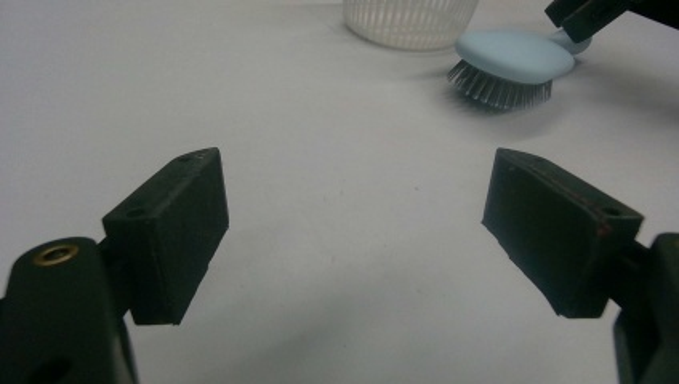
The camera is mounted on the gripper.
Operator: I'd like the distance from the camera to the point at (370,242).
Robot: 6.4 inches
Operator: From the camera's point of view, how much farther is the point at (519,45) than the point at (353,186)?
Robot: 2.7 inches
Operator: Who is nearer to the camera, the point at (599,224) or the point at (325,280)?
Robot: The point at (599,224)
